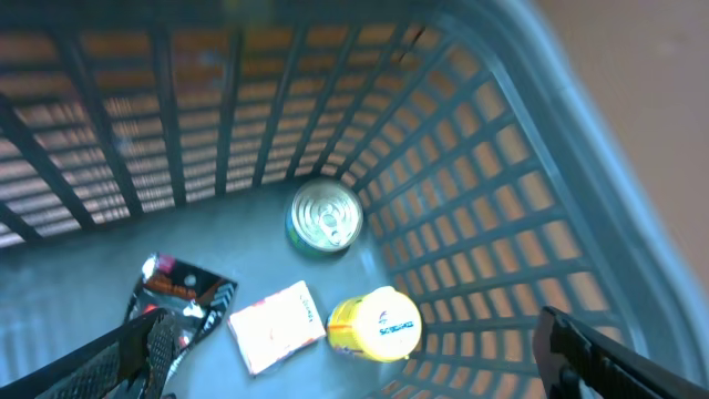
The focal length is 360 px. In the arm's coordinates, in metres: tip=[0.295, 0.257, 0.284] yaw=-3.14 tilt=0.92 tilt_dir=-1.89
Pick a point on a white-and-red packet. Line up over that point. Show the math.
White-and-red packet: at (277, 326)
Spot straight below the gripper: (240, 343)
Offset right in the picture ≈ 0.030 m
Offset up in the picture ≈ 0.015 m
Picture right, in the arm's axes = (cos(yaw), sin(yaw)) = (cos(-3.14), sin(-3.14)) = (-1.000, -0.002)
Picture up, in the arm's axes = (-sin(yaw), cos(yaw)) = (0.002, -1.000)
Move = offset right × picture right + offset up × picture up = 0.030 × (-1.000, -0.002) + 0.015 × (0.002, -1.000) = (-0.030, -0.015) m
New position = tip + move = (0.295, 0.257) + (-0.030, -0.015) = (0.265, 0.242) m
Length of the move = √((-0.030)² + (-0.015)²) = 0.034 m
Lined up before moving (within 0.02 m)? 0.034 ≥ 0.02, so no
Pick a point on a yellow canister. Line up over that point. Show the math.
Yellow canister: at (374, 320)
Spot straight below the gripper: (240, 343)
Offset right in the picture ≈ 0.095 m
Offset up in the picture ≈ 0.018 m
Picture right, in the arm's axes = (cos(yaw), sin(yaw)) = (cos(-3.14), sin(-3.14)) = (-1.000, -0.002)
Picture up, in the arm's axes = (-sin(yaw), cos(yaw)) = (0.002, -1.000)
Move = offset right × picture right + offset up × picture up = 0.095 × (-1.000, -0.002) + 0.018 × (0.002, -1.000) = (-0.095, -0.018) m
New position = tip + move = (0.295, 0.257) + (-0.095, -0.018) = (0.200, 0.239) m
Length of the move = √((-0.095)² + (-0.018)²) = 0.097 m
Lined up before moving (within 0.02 m)? 0.097 ≥ 0.02, so no
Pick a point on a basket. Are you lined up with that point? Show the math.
Basket: at (181, 103)
Spot straight below the gripper: (240, 343)
Offset right in the picture ≈ -0.067 m
Offset up in the picture ≈ 0.129 m
Picture right, in the arm's axes = (cos(yaw), sin(yaw)) = (cos(-3.14), sin(-3.14)) = (-1.000, -0.002)
Picture up, in the arm's axes = (-sin(yaw), cos(yaw)) = (0.002, -1.000)
Move = offset right × picture right + offset up × picture up = -0.067 × (-1.000, -0.002) + 0.129 × (0.002, -1.000) = (0.067, -0.129) m
New position = tip + move = (0.295, 0.257) + (0.067, -0.129) = (0.362, 0.128) m
Length of the move = √(0.067² + (-0.129)²) = 0.145 m
Lined up (within 0.02 m)? 0.145 ≥ 0.02, so no
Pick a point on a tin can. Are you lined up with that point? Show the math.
Tin can: at (324, 215)
Spot straight below the gripper: (240, 343)
Offset right in the picture ≈ 0.067 m
Offset up in the picture ≈ 0.125 m
Picture right, in the arm's axes = (cos(yaw), sin(yaw)) = (cos(-3.14), sin(-3.14)) = (-1.000, -0.002)
Picture up, in the arm's axes = (-sin(yaw), cos(yaw)) = (0.002, -1.000)
Move = offset right × picture right + offset up × picture up = 0.067 × (-1.000, -0.002) + 0.125 × (0.002, -1.000) = (-0.067, -0.125) m
New position = tip + move = (0.295, 0.257) + (-0.067, -0.125) = (0.228, 0.132) m
Length of the move = √((-0.067)² + (-0.125)²) = 0.142 m
Lined up (within 0.02 m)? 0.142 ≥ 0.02, so no
